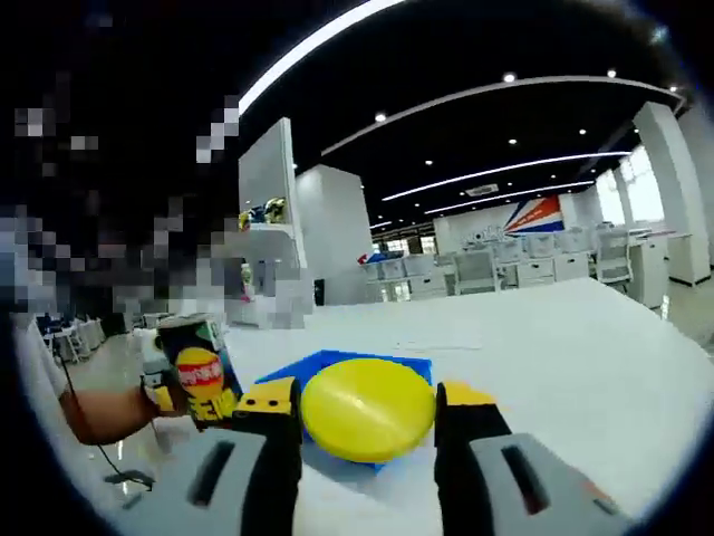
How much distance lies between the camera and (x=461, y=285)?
7.579 feet

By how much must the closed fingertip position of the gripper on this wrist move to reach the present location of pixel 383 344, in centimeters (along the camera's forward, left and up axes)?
(49.6, -2.8, -15.1)

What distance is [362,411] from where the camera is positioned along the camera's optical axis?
0.267ft

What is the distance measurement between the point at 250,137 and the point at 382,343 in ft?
10.32

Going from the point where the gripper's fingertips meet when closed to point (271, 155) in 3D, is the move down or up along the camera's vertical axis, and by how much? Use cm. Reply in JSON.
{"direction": "up", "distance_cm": 85.3}

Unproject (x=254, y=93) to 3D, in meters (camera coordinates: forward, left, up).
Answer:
(1.389, 0.955, 1.477)

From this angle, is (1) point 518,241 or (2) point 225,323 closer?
(2) point 225,323

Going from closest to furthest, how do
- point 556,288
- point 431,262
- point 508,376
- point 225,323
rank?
point 508,376 < point 556,288 < point 225,323 < point 431,262

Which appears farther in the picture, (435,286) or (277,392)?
(435,286)

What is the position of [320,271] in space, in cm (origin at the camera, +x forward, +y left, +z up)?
(310.1, 64.0, -3.3)

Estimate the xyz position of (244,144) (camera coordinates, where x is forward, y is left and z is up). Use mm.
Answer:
(2574, 1698, 1710)

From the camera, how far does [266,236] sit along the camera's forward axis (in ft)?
4.22

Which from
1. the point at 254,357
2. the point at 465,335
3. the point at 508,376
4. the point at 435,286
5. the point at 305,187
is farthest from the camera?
the point at 305,187

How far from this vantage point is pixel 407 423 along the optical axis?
7.8 cm

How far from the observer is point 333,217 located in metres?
3.14

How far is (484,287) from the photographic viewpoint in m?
2.16

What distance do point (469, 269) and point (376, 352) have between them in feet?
6.41

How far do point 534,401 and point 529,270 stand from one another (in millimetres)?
2137

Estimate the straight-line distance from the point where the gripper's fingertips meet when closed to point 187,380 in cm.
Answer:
16.0

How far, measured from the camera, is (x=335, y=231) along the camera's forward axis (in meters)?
3.14

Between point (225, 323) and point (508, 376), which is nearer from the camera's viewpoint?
point (508, 376)

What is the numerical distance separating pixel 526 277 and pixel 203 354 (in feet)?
7.95

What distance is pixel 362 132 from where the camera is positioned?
2692mm

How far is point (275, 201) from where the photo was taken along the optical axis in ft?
4.29

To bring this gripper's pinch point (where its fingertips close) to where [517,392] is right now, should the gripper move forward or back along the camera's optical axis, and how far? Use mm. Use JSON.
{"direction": "forward", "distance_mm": 138}

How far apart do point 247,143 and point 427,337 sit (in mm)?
3282

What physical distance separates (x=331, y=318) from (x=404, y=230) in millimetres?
4721
